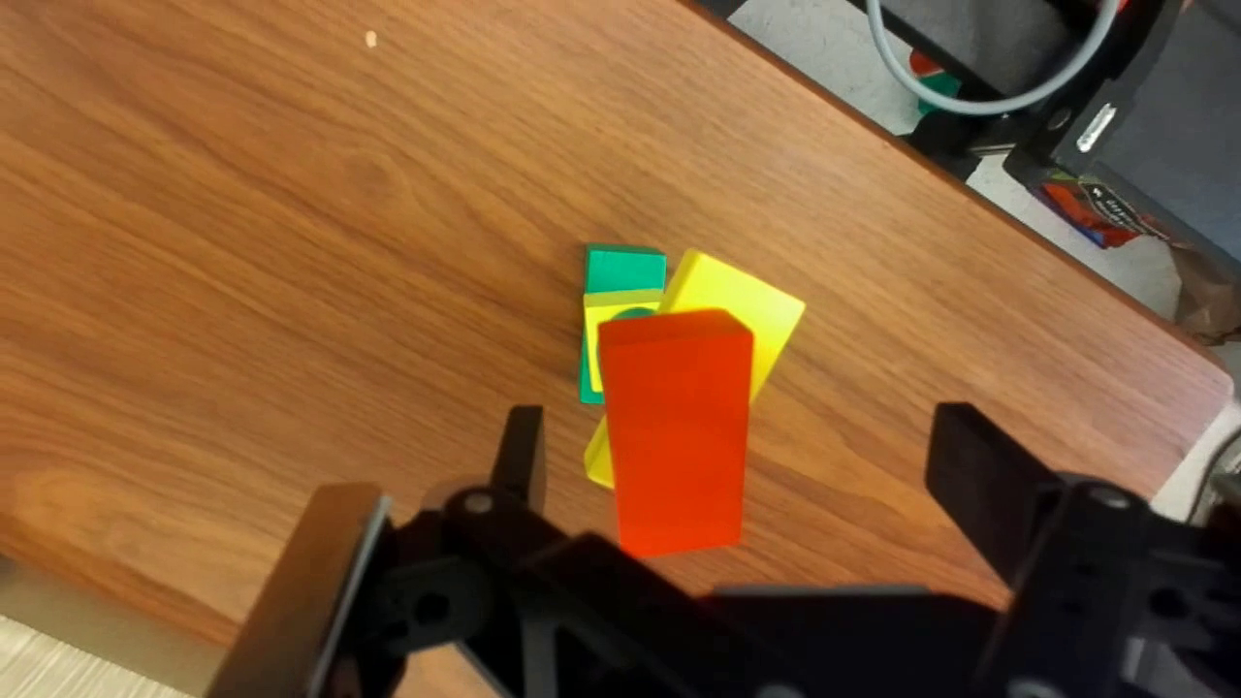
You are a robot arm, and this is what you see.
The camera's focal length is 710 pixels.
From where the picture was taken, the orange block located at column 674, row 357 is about 13.6 centimeters away.
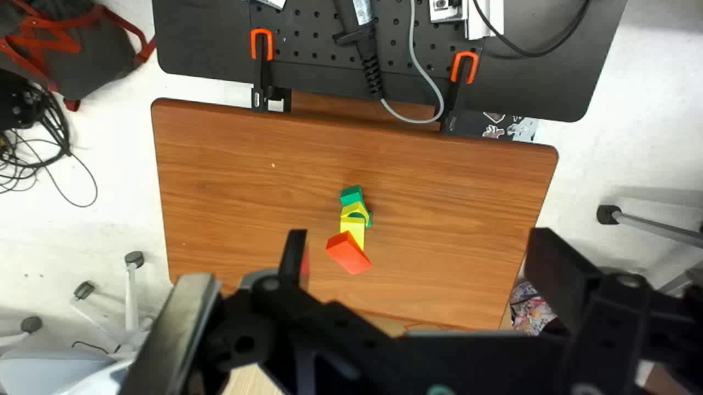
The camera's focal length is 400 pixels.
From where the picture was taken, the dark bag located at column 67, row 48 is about 113.7 centimeters away.
